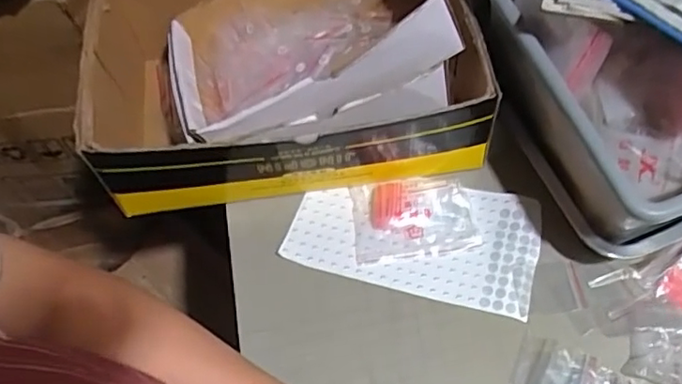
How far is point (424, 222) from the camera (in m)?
0.546
